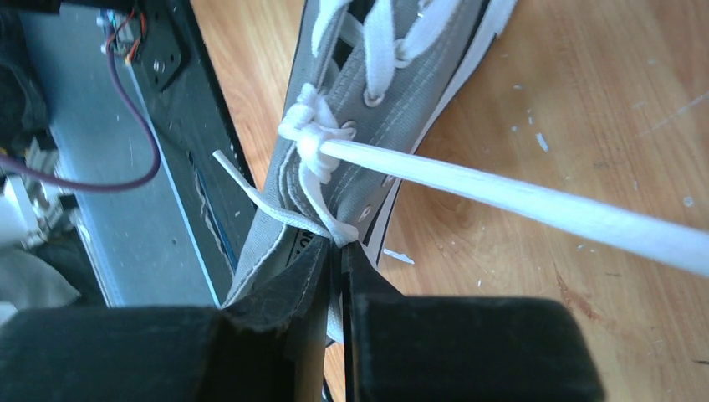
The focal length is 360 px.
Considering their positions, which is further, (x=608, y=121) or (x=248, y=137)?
(x=248, y=137)

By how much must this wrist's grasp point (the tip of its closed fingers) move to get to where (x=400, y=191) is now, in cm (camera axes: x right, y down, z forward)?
(3.4, -2.2, 6.0)

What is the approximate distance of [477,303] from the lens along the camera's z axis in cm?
3.4

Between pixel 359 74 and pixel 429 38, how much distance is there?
2.7 cm

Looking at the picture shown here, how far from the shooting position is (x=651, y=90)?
0.130 metres

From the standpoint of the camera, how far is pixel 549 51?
0.482 feet

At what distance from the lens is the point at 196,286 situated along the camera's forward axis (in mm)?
407

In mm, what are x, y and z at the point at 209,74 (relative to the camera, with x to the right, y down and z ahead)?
(-120, -105, 303)

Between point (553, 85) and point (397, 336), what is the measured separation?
0.154 metres

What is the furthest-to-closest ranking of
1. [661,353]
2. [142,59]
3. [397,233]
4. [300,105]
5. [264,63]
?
[142,59]
[264,63]
[397,233]
[661,353]
[300,105]

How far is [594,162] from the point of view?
146mm

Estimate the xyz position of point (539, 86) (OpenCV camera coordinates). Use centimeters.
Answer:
(8.1, -4.8, 15.2)

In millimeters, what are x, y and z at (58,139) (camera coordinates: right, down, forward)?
(-505, -103, 614)

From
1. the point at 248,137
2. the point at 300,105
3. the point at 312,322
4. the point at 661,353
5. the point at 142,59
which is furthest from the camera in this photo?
the point at 142,59

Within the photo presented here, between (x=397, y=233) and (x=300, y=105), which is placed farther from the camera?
(x=397, y=233)

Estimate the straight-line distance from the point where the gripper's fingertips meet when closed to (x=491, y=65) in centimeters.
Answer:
10.6

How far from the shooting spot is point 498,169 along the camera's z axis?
171 millimetres

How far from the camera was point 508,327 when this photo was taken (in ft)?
0.105

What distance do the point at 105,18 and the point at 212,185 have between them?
237 mm

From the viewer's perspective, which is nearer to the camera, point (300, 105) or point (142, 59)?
point (300, 105)

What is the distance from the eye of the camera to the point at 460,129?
178mm

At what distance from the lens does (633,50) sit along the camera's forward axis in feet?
0.429

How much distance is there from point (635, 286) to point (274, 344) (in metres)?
0.162

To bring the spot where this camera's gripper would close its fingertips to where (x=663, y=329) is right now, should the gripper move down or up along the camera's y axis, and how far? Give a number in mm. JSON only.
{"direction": "down", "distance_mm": 35}

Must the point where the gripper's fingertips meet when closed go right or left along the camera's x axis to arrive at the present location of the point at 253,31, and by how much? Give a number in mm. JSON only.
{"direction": "left", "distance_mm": 63}

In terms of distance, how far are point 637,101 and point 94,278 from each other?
2.807 feet

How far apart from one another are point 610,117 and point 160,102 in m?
0.370
